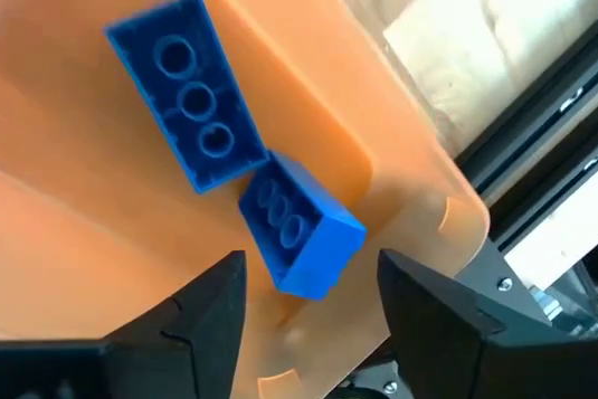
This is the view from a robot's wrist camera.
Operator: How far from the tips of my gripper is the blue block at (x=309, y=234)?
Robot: approximately 0.7in
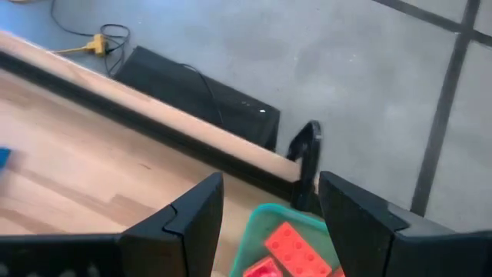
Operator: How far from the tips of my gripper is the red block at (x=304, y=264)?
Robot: approximately 6.9in
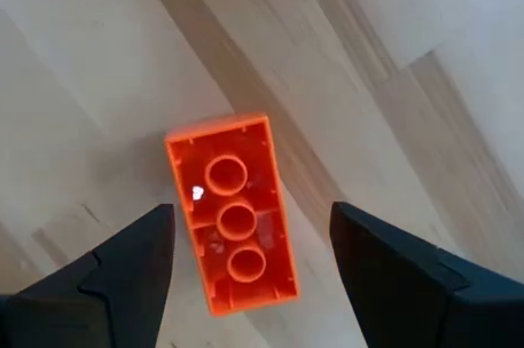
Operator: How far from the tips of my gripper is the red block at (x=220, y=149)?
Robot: approximately 0.9in
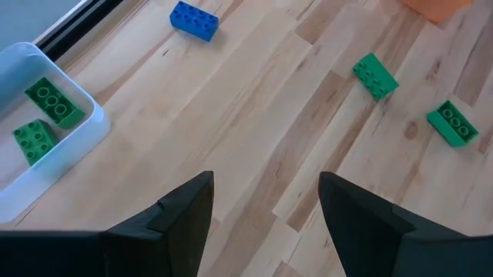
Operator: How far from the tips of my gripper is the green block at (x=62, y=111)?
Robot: approximately 12.9in
